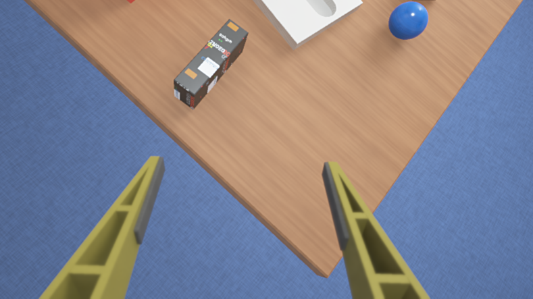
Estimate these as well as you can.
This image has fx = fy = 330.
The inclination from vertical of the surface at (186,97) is 0°.
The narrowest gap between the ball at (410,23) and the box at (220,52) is 18.1 centimetres.
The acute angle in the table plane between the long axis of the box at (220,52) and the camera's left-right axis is 56°.
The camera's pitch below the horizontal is 70°.
